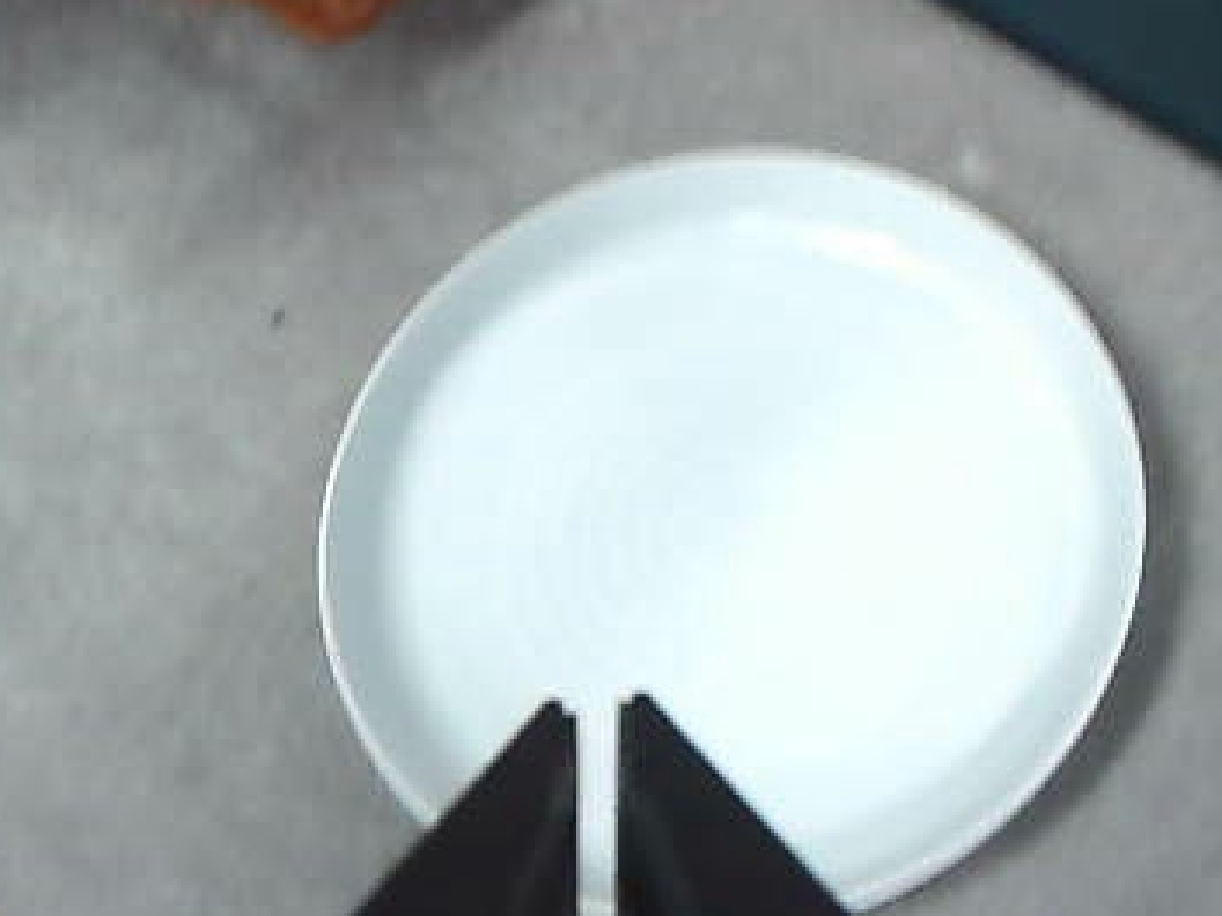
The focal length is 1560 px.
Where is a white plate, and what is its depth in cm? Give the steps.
Location: (751, 438)
Opposite edges: (319, 548), (1144, 515)
Apparent size = sqrt((1144 - 319)^2 + (548 - 515)^2) = 826 px
Actual size ≈ 18.6 cm
Depth = focal length * actual size / apparent size = 1560 * 18.6 / 826 = 35.1 cm
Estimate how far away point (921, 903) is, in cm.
31.9
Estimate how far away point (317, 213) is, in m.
0.444
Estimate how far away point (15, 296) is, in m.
0.455
